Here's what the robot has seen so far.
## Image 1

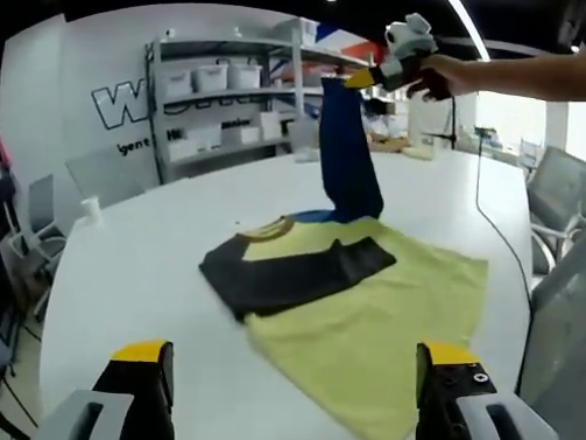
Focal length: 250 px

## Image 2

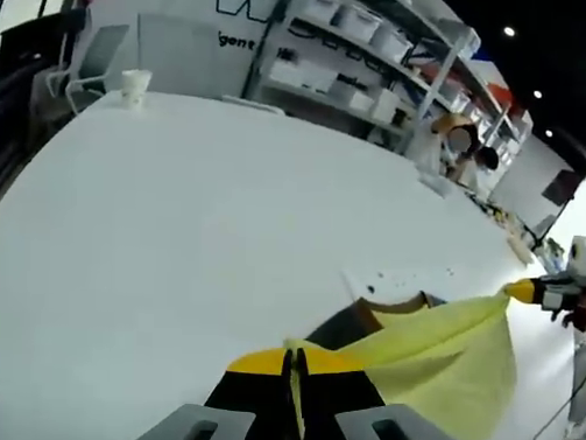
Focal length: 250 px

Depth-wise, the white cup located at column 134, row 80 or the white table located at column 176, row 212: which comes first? white table
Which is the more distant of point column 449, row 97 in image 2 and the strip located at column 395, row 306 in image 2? point column 449, row 97 in image 2
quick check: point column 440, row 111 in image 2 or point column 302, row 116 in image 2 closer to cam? point column 302, row 116 in image 2
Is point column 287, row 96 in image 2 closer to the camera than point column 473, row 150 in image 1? yes
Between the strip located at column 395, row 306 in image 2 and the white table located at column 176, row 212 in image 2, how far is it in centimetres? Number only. 27.3
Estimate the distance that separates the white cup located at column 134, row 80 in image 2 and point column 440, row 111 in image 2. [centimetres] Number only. 349.3
